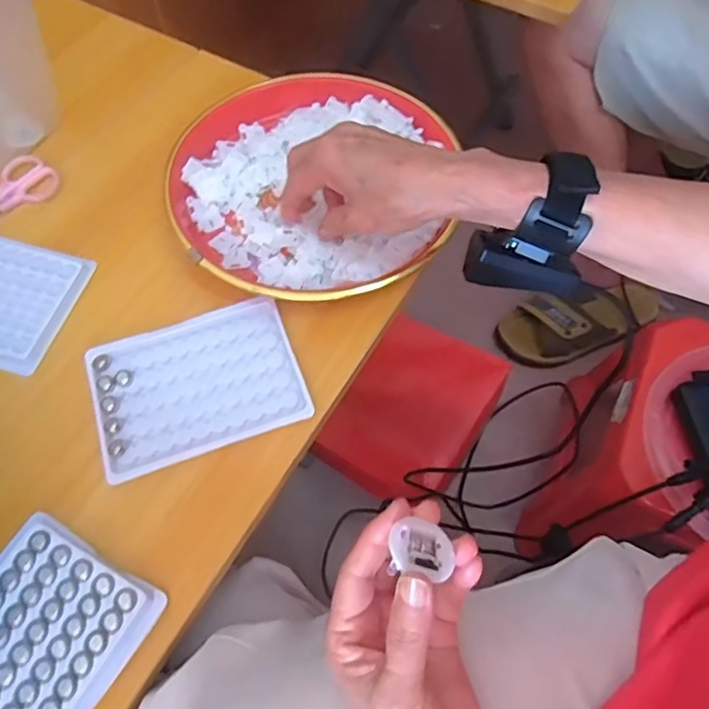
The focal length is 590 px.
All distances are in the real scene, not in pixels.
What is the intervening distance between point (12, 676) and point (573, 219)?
1.242 feet

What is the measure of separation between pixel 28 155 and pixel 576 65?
62.0 centimetres

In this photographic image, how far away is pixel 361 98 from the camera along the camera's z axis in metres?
0.489

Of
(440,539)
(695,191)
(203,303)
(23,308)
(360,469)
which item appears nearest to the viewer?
(440,539)

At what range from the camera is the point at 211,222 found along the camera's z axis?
17.38 inches

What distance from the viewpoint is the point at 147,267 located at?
1.534 ft

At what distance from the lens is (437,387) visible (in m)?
0.844

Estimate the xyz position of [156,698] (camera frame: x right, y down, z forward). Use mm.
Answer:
(-98, 170, 291)

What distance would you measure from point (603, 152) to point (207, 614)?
72.5cm

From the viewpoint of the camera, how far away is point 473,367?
84.2cm

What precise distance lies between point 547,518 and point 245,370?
1.518 ft

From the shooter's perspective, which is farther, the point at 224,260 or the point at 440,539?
the point at 224,260

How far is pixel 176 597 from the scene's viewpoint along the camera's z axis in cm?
33.7

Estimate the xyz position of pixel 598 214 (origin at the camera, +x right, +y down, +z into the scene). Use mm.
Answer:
(132, -76, 319)

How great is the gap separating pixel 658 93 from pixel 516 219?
50.2 centimetres

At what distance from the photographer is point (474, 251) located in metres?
0.382

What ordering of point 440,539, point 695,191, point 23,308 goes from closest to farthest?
point 440,539 < point 695,191 < point 23,308

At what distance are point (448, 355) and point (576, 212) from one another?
1.799ft

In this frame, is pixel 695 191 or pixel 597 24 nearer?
pixel 695 191

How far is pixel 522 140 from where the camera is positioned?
1216 millimetres

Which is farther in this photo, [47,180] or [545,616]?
[47,180]

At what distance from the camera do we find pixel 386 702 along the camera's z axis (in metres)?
0.251

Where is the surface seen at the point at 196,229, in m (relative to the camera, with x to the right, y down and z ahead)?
(-0.118, -0.093, 0.438)
